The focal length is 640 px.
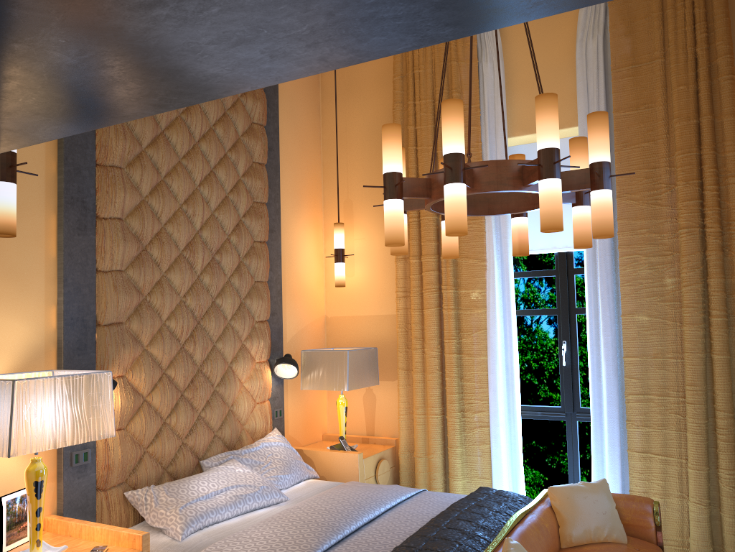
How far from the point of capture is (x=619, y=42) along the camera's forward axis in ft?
14.2

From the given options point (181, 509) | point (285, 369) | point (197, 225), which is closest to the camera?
point (181, 509)

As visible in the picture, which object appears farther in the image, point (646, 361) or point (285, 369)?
point (285, 369)

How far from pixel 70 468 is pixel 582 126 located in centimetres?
387

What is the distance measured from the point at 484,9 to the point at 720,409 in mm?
3705

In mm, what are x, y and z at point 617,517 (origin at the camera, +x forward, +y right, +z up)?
(3455, 1358, -1239)

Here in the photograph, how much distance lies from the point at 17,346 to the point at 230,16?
2.64 m

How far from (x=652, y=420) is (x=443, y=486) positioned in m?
1.57

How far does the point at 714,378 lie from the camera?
397cm

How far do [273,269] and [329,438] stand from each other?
156 centimetres

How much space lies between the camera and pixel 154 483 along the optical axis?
3680mm

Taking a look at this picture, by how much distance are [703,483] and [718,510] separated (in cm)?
22

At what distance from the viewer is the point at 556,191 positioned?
2.43m

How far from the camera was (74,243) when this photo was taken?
3.34m

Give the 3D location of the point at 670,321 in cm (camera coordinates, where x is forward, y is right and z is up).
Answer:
(415, 197, -21)

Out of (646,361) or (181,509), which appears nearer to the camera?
(181,509)

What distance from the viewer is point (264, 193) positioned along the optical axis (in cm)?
473

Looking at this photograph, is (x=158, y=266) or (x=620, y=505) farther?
(x=158, y=266)

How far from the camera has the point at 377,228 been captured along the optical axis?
17.6 feet

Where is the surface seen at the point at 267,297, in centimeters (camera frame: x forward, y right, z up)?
(469, -74, -6)

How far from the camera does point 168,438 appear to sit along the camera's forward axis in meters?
3.78

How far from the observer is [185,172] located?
4.03 m

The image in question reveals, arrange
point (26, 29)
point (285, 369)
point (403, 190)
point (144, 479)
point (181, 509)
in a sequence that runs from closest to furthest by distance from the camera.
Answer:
1. point (26, 29)
2. point (403, 190)
3. point (181, 509)
4. point (144, 479)
5. point (285, 369)
